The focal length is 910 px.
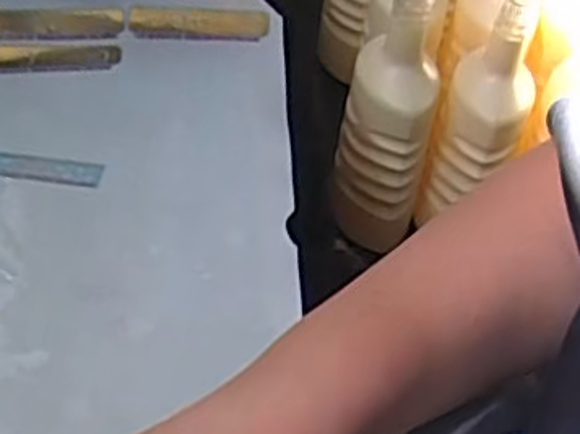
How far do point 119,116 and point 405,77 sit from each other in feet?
0.781

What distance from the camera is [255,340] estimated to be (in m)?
0.465

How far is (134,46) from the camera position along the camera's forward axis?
60.8cm

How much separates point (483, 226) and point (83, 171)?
26.7cm

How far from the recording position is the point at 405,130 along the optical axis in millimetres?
701

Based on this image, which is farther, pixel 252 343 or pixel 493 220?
pixel 252 343

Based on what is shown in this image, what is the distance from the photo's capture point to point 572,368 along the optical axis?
0.299m

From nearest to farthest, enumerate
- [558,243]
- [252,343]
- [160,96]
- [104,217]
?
[558,243] → [252,343] → [104,217] → [160,96]

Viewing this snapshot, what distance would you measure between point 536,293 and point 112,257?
0.791ft

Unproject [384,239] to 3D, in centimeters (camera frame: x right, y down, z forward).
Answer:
(8.4, 2.0, 80.9)

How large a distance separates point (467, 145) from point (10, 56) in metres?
0.347

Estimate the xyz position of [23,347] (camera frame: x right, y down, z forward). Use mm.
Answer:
(-130, 64, 456)

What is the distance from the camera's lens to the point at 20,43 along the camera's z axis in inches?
23.62

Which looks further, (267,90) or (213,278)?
(267,90)

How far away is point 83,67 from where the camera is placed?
0.595 m

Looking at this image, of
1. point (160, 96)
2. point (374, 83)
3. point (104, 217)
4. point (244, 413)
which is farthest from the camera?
point (374, 83)

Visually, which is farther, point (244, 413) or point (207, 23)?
point (207, 23)

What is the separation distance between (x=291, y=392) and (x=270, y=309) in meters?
0.183

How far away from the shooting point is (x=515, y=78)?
69.2cm

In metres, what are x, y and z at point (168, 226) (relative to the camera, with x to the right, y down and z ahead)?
(-0.068, 0.006, 0.516)

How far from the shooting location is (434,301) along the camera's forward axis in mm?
330

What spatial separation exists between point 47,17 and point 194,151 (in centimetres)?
14.5

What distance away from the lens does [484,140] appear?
704mm
